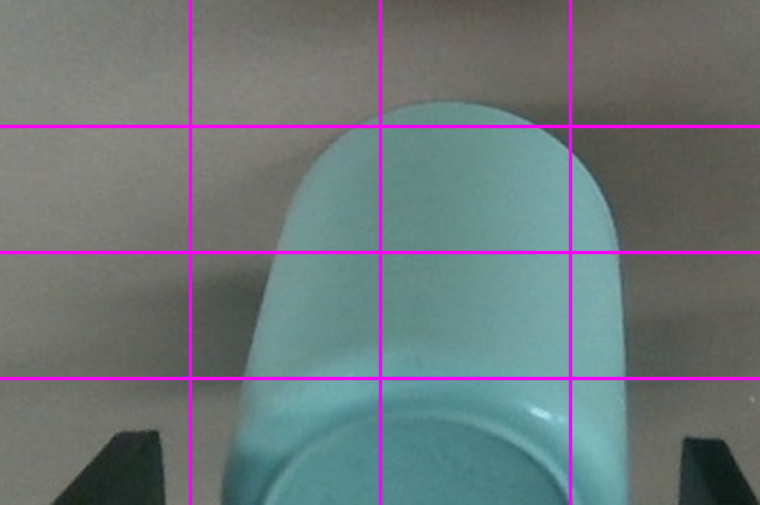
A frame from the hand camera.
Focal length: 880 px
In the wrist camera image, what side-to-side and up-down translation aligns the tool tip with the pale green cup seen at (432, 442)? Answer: Right by 0.3 cm / up by 2.7 cm.
